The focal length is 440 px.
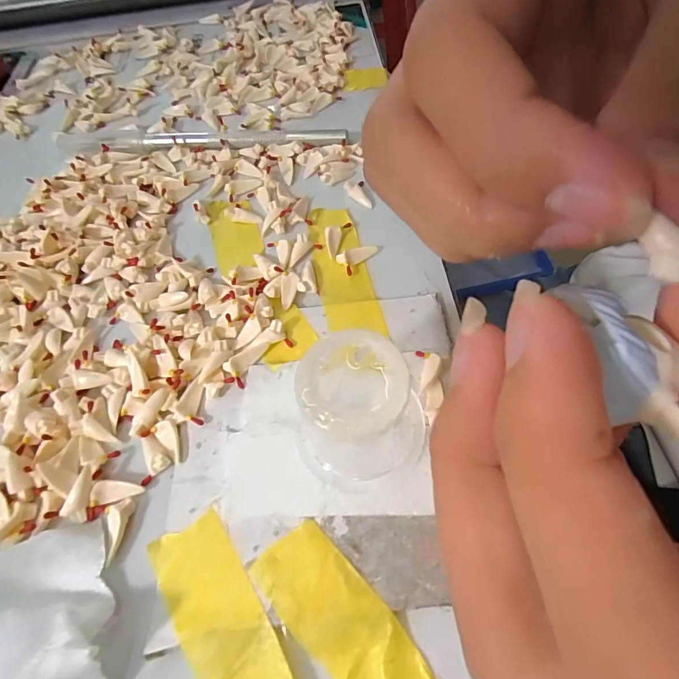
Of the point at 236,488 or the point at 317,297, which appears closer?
the point at 236,488

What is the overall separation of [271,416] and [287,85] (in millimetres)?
188

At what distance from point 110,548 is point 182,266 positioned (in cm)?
9.7

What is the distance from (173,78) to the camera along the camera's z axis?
247 mm

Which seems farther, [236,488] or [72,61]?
[72,61]

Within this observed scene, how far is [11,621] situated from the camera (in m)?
0.125

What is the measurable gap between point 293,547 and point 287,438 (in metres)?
0.029

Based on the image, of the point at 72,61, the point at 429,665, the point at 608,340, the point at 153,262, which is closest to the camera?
the point at 608,340

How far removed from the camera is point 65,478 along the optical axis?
0.141 metres

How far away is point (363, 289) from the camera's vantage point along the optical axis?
0.165 meters

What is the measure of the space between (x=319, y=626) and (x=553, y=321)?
0.325 feet

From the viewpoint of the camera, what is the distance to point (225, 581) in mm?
125

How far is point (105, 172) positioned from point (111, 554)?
16.7 cm

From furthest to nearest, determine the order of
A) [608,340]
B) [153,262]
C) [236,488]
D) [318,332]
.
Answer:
[153,262]
[318,332]
[236,488]
[608,340]

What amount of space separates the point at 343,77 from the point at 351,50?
3.3cm

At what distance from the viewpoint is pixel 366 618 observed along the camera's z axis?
11.8cm

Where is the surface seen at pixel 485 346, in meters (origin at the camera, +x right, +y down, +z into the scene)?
(0.025, 0.001, 0.074)

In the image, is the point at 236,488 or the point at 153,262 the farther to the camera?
the point at 153,262

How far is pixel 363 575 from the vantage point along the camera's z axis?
0.400 ft

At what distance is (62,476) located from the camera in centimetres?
14.1

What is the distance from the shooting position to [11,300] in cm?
17.9

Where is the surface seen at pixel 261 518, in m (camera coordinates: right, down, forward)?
(-0.021, 0.048, 0.131)

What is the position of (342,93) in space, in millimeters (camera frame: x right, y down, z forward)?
(2, -136, 225)
